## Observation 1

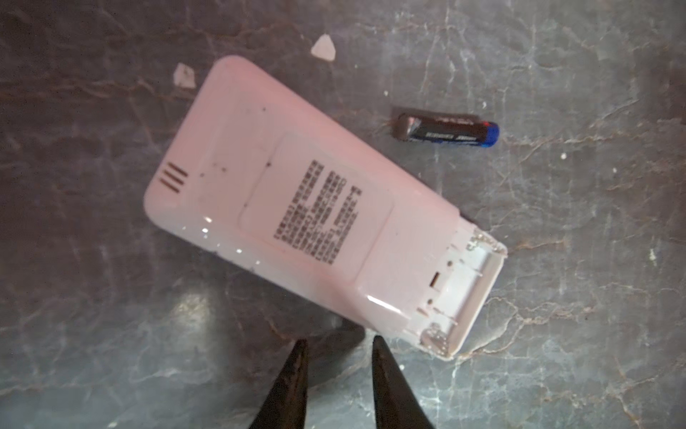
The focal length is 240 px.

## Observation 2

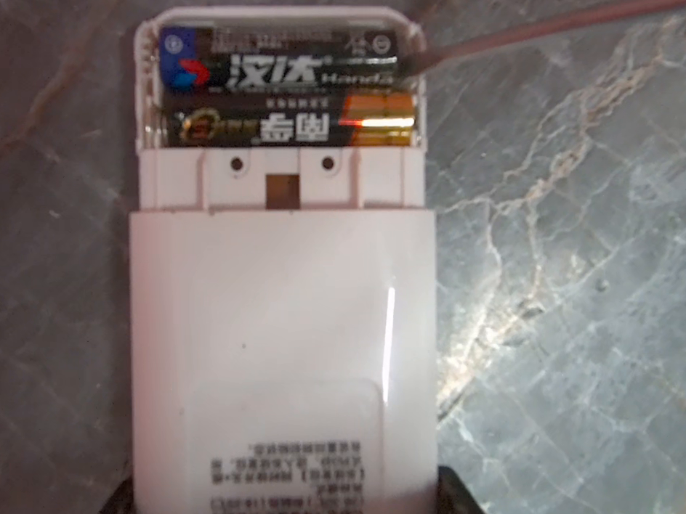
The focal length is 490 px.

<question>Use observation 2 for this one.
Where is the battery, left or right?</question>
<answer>Left</answer>
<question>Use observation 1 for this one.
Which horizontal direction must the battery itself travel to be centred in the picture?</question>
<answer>Left</answer>
